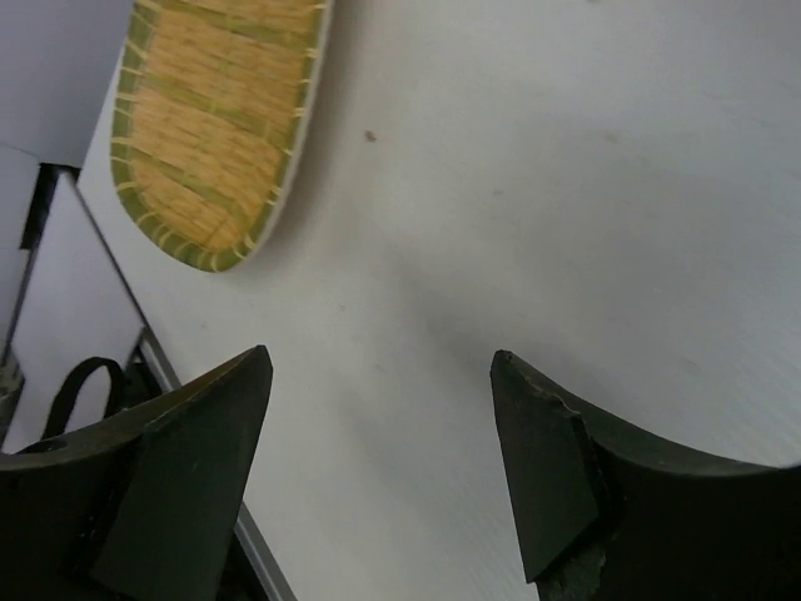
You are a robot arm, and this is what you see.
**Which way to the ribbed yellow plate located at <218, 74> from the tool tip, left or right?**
left

